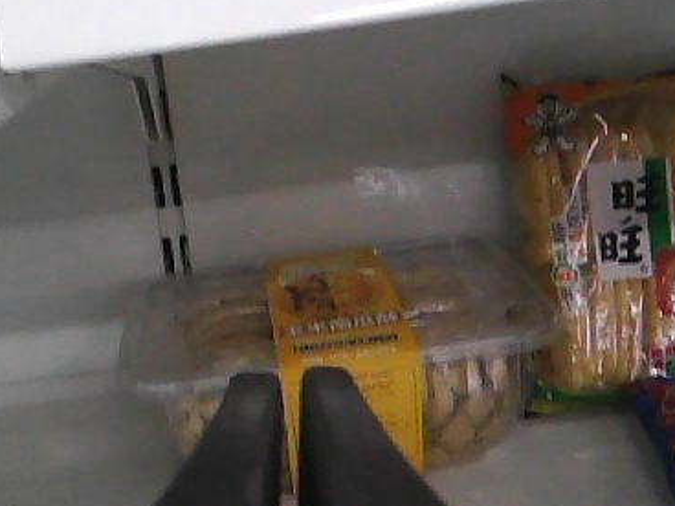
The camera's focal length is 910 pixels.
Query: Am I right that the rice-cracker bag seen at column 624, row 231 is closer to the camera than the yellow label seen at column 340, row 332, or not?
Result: No
